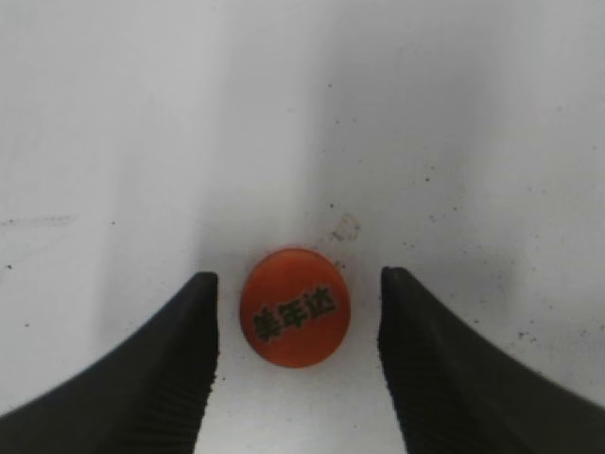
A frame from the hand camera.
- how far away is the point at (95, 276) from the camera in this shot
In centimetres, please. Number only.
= 13.0
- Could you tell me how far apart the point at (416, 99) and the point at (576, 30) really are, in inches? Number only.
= 1.7
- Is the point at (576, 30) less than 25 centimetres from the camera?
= Yes.
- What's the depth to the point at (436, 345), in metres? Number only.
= 0.083
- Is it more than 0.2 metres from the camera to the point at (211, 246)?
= No.
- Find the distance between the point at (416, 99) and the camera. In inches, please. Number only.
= 4.8
